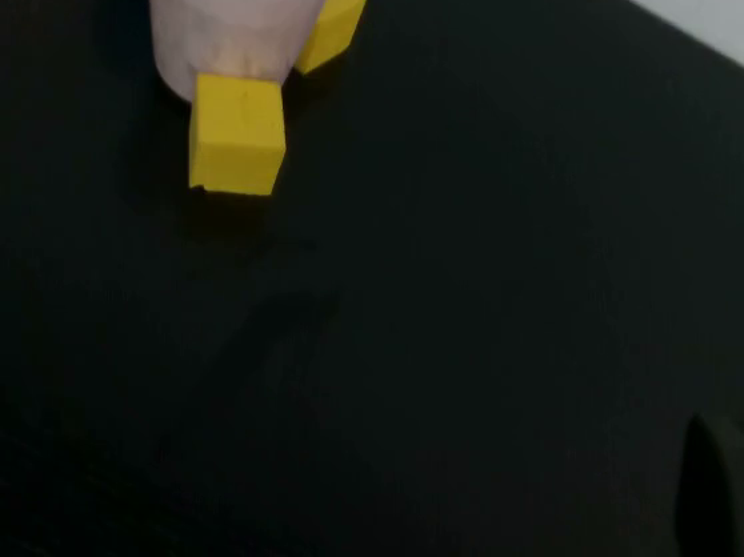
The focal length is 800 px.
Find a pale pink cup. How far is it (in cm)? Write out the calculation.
Location: (218, 27)
Edge pixels: (151, 9), (319, 11)
Size in the image = sqrt((319 - 151)**2 + (11 - 9)**2) = 168 px
Actual size ~ 7.0 cm
Distance from the camera = focal length * actual size / size in the image = 800 * 7.0 / 168 = 33.3 cm
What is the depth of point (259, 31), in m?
0.325
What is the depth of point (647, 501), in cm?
35.3
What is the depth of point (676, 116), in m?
0.501
